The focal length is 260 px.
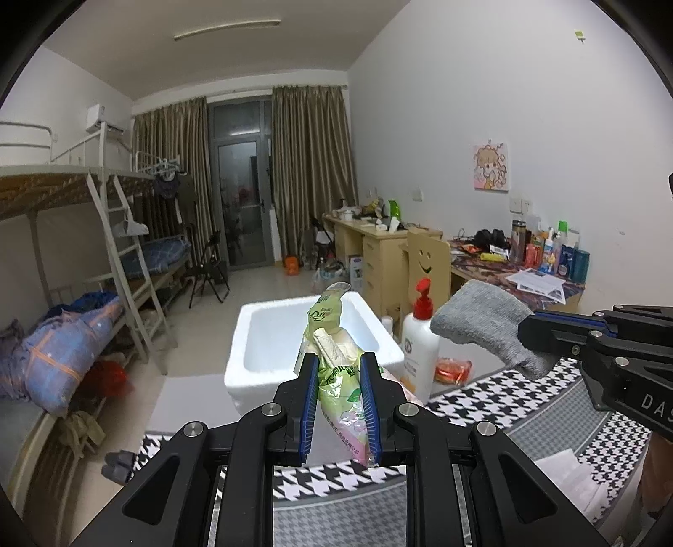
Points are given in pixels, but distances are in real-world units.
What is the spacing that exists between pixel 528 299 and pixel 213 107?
13.755 feet

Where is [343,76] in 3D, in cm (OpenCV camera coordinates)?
(7.6, -330.8, 294.4)

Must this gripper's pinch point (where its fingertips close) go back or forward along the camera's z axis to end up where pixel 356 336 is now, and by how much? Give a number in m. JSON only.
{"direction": "forward", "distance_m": 0.208}

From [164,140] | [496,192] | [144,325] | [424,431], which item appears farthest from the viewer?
[164,140]

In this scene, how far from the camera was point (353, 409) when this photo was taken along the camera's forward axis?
101mm

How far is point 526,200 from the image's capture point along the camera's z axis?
42.19 inches

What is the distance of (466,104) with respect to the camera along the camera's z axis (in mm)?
1253

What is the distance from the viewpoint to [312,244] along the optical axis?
10.847ft

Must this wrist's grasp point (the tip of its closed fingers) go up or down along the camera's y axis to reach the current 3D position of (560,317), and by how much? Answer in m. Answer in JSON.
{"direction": "up", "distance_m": 0.022}

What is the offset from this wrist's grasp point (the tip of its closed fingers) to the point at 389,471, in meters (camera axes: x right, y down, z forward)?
(0.063, 0.187, 0.132)

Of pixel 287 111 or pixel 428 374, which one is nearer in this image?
pixel 428 374

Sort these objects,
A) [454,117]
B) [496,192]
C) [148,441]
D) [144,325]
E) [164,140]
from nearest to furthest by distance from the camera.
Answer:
1. [148,441]
2. [496,192]
3. [454,117]
4. [144,325]
5. [164,140]

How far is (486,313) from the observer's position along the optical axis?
13.1 centimetres

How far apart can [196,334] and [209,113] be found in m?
3.10

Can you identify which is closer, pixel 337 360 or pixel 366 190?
pixel 337 360

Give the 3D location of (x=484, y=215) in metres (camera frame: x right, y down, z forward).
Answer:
(0.941, -0.500, 1.424)

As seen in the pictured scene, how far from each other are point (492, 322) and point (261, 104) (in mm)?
4150

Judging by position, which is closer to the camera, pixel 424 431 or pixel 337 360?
pixel 424 431

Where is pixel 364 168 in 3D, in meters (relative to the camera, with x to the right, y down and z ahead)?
(0.343, -1.662, 3.187)

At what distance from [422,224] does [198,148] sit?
308.8cm

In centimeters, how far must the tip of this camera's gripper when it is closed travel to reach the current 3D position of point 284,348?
26.3

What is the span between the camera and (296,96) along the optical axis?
289.8 centimetres

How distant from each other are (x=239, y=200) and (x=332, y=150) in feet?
5.02

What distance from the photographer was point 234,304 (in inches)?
101.33

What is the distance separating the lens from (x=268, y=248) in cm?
374.2

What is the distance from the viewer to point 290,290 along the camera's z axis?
9.366 feet

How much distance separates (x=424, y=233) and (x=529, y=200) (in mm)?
899
